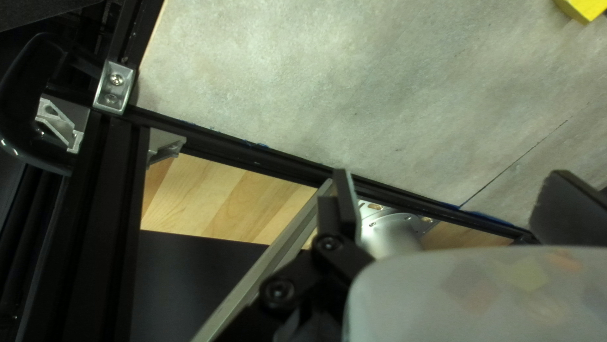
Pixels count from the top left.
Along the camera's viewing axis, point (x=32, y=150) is 9.2 inches out.
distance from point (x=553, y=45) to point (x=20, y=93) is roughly 18.8 inches
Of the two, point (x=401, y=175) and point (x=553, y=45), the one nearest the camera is point (x=553, y=45).
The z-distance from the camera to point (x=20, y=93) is 10.2 inches.
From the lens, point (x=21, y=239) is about 18.8 inches away.
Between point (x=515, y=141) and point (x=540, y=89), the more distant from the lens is point (x=515, y=141).
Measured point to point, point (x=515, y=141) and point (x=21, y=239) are 27.1 inches apart.
